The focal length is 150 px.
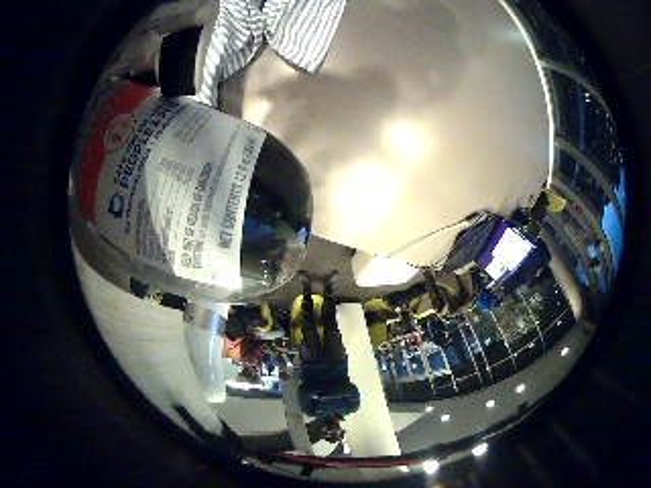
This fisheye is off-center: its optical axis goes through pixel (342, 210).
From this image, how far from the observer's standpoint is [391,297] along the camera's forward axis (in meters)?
2.578

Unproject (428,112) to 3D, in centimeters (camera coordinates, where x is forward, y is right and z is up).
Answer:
(23.5, 15.0, 16.6)

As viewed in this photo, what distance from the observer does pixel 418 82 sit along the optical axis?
7.95 inches

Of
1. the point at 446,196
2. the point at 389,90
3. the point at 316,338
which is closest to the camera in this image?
the point at 389,90

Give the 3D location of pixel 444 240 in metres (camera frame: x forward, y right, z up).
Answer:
(0.487, 0.354, -0.137)

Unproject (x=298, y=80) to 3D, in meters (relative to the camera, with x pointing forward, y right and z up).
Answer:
(0.180, -0.071, 0.180)

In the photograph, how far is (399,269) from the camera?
47.50 inches

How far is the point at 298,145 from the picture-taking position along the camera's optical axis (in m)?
0.236

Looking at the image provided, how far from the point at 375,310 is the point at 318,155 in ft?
9.877

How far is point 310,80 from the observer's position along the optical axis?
18.3 cm

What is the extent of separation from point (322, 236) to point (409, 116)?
1.029ft

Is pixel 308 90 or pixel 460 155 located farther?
pixel 460 155

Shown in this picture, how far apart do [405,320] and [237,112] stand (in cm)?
403.0

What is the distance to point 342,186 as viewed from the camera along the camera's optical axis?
293 millimetres

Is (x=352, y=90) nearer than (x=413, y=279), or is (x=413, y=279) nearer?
(x=352, y=90)

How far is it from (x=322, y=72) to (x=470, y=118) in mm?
318

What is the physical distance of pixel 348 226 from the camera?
0.356 meters

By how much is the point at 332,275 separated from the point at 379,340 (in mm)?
1623

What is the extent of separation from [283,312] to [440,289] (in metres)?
2.521

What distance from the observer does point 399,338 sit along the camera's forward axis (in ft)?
8.256

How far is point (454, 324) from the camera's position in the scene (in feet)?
8.941

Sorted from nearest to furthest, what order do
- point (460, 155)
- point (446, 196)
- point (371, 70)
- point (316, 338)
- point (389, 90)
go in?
point (371, 70)
point (389, 90)
point (460, 155)
point (446, 196)
point (316, 338)

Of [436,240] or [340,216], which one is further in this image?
[436,240]
